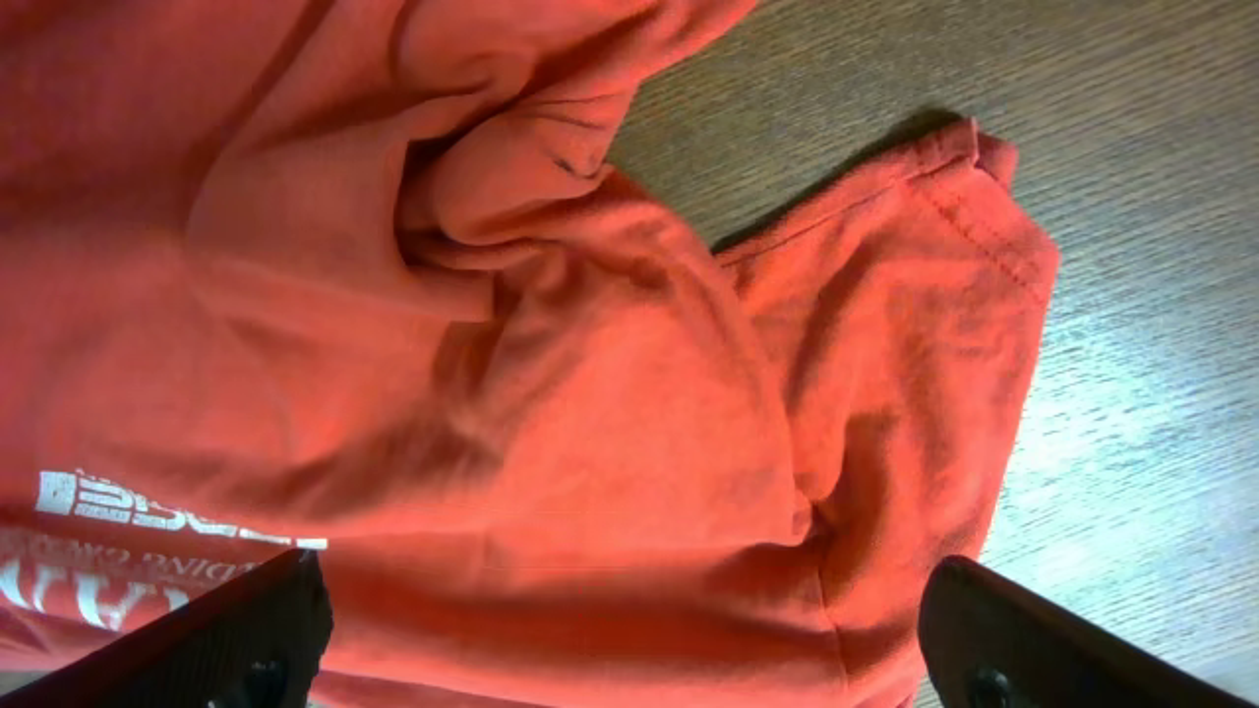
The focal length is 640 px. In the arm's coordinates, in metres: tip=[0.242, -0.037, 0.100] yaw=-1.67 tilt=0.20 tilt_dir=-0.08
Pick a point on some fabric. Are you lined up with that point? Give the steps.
Fabric: pixel (386, 351)
Going straight down, the gripper lands at: (627, 388)
Error right in the image: about -0.074 m
Error up in the image: about 0.011 m
Image right, in the arm's axes = (cos(yaw), sin(yaw)) = (cos(-1.67), sin(-1.67)) = (-0.099, -0.995)
Image up, in the arm's axes = (-sin(yaw), cos(yaw)) = (0.995, -0.099)
Move = error right * image right + error up * image up = -0.074 * (-0.099, -0.995) + 0.011 * (0.995, -0.099) = (0.018, 0.073) m
New position = tip + move = (0.242, -0.037) + (0.018, 0.073) = (0.260, 0.036) m
Length of the move = sqrt(0.018^2 + 0.073^2) = 0.075 m
Lined up (within 0.02 m)? 0.075 >= 0.02, so no
